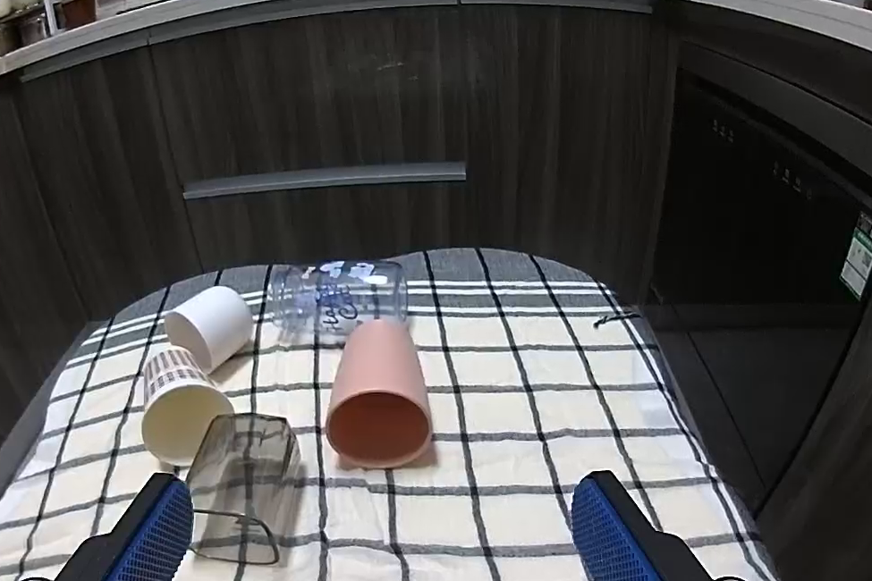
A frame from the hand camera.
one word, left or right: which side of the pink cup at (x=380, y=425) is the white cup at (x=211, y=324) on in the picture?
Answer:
Left.
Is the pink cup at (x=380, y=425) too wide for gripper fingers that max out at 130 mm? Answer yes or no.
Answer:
No.
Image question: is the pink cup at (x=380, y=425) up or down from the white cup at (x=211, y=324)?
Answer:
Down.
